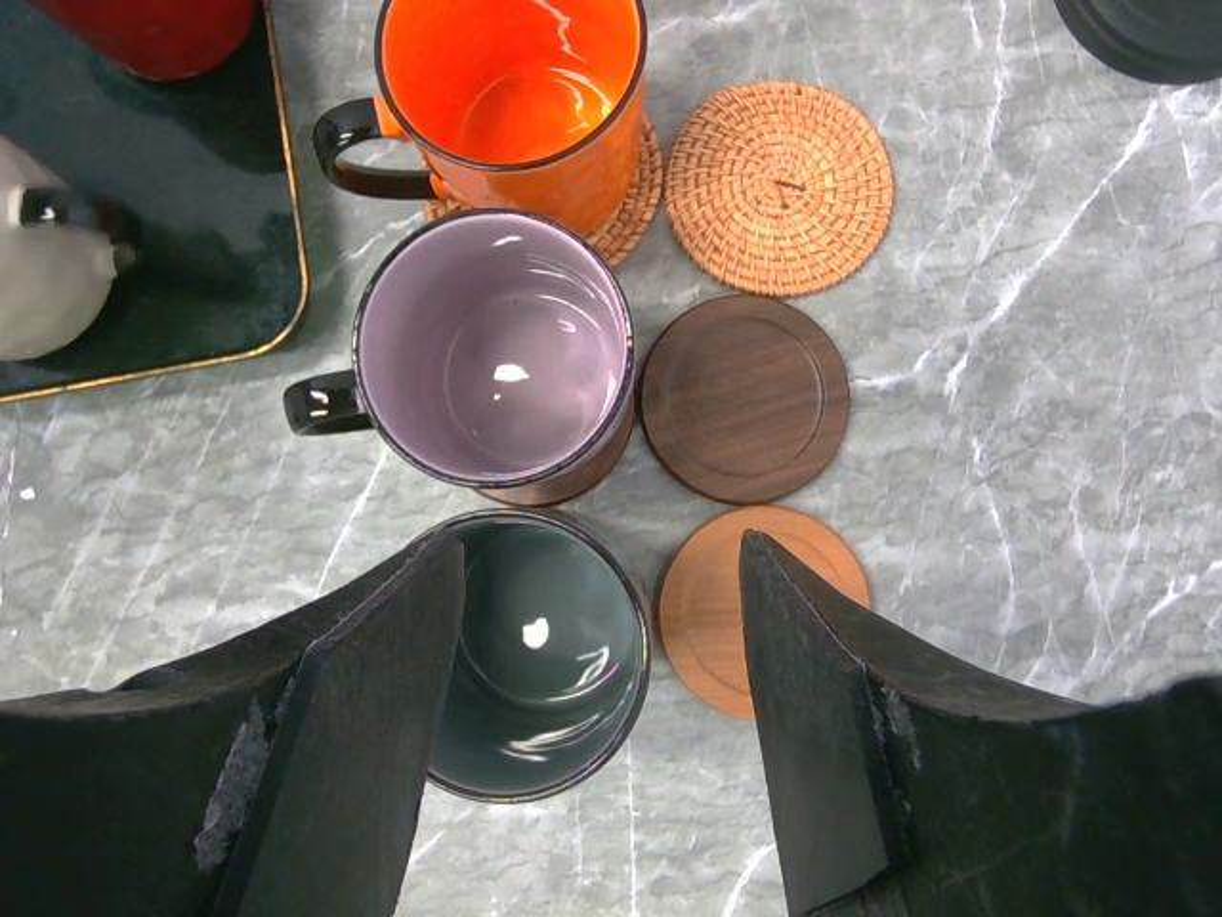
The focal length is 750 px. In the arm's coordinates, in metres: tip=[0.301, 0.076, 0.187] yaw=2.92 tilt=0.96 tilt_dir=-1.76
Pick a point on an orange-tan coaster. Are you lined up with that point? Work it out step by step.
Orange-tan coaster: at (697, 602)
Spot straight below the gripper: (636, 531)
Gap right in the image ~ 0.026 m
Gap up in the image ~ -0.029 m
Image right, in the arm's axes = (cos(yaw), sin(yaw)) = (cos(2.92), sin(2.92)) = (-0.976, 0.220)
Image up, in the arm's axes = (-sin(yaw), cos(yaw)) = (-0.220, -0.976)
Move = gap right * image right + gap up * image up = 0.026 * (-0.976, 0.220) + (-0.029) * (-0.220, -0.976) = (-0.019, 0.034) m
Goal = tip + move = (0.301, 0.076) + (-0.019, 0.034) = (0.282, 0.110) m
Length of the move = sqrt((-0.019)**2 + 0.034**2) = 0.039 m
Lined up (within 0.02 m)? 0.039 >= 0.02, so no
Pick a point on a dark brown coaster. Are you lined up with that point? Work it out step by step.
Dark brown coaster: at (745, 381)
Spot straight below the gripper: (636, 531)
Gap right in the image ~ 0.047 m
Gap up in the image ~ 0.064 m
Image right, in the arm's axes = (cos(yaw), sin(yaw)) = (cos(2.92), sin(2.92)) = (-0.976, 0.220)
Image up, in the arm's axes = (-sin(yaw), cos(yaw)) = (-0.220, -0.976)
Move = gap right * image right + gap up * image up = 0.047 * (-0.976, 0.220) + 0.064 * (-0.220, -0.976) = (-0.060, -0.052) m
Goal = tip + move = (0.301, 0.076) + (-0.060, -0.052) = (0.241, 0.024) m
Length of the move = sqrt((-0.060)**2 + (-0.052)**2) = 0.079 m
Lined up (within 0.02 m)? 0.079 >= 0.02, so no
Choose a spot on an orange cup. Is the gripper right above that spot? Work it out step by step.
Orange cup: at (516, 94)
Spot straight below the gripper: (636, 531)
Gap right in the image ~ -0.050 m
Gap up in the image ~ 0.187 m
Image right, in the arm's axes = (cos(yaw), sin(yaw)) = (cos(2.92), sin(2.92)) = (-0.976, 0.220)
Image up, in the arm's axes = (-sin(yaw), cos(yaw)) = (-0.220, -0.976)
Move = gap right * image right + gap up * image up = -0.050 * (-0.976, 0.220) + 0.187 * (-0.220, -0.976) = (0.008, -0.194) m
Goal = tip + move = (0.301, 0.076) + (0.008, -0.194) = (0.309, -0.118) m
Length of the move = sqrt(0.008**2 + (-0.194)**2) = 0.194 m
Lined up (within 0.02 m)? 0.194 >= 0.02, so no
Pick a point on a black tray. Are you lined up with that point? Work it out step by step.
Black tray: at (193, 153)
Spot straight below the gripper: (636, 531)
Gap right in the image ~ -0.200 m
Gap up in the image ~ 0.169 m
Image right, in the arm's axes = (cos(yaw), sin(yaw)) = (cos(2.92), sin(2.92)) = (-0.976, 0.220)
Image up, in the arm's axes = (-sin(yaw), cos(yaw)) = (-0.220, -0.976)
Move = gap right * image right + gap up * image up = -0.200 * (-0.976, 0.220) + 0.169 * (-0.220, -0.976) = (0.158, -0.209) m
Goal = tip + move = (0.301, 0.076) + (0.158, -0.209) = (0.459, -0.133) m
Length of the move = sqrt(0.158**2 + (-0.209)**2) = 0.262 m
Lined up (within 0.02 m)? 0.262 >= 0.02, so no
